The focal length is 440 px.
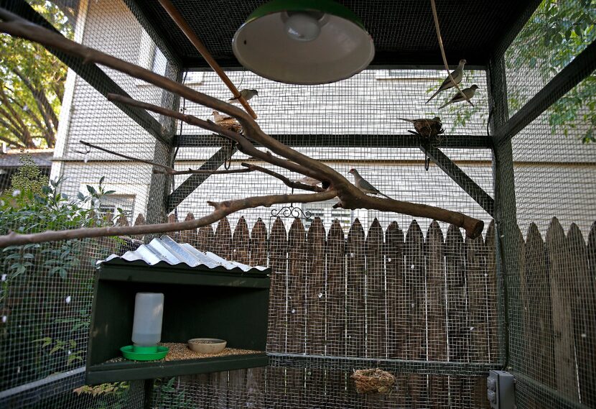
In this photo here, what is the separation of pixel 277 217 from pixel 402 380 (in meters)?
1.22

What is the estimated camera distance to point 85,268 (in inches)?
80.5

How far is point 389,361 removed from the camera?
97.7 inches

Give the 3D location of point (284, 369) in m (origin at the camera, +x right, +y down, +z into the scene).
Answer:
(-0.08, 0.99, 2.63)

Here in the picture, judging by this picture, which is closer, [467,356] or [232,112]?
[232,112]

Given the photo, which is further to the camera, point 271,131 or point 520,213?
point 271,131

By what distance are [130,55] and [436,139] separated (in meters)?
1.83

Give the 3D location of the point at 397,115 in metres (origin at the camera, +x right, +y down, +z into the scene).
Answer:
(0.67, -0.60, 2.94)

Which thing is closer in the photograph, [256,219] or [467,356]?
[467,356]

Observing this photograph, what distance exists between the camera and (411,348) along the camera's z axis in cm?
254

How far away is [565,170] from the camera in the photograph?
183cm

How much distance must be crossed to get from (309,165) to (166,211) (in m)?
1.52

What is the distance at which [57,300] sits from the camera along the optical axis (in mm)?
1854

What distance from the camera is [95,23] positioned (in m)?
2.12

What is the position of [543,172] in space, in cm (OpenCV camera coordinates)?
(114, -15, 203)

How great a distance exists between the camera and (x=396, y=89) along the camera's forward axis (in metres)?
2.89

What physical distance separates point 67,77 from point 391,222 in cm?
200

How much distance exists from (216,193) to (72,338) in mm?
1243

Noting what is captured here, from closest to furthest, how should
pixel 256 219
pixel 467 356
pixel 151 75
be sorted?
1. pixel 151 75
2. pixel 467 356
3. pixel 256 219

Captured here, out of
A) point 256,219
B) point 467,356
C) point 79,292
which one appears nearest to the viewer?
point 79,292

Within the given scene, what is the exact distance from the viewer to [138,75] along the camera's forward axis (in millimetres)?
1146

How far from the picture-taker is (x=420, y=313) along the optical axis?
8.43 ft

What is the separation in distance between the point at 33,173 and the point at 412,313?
7.00 ft
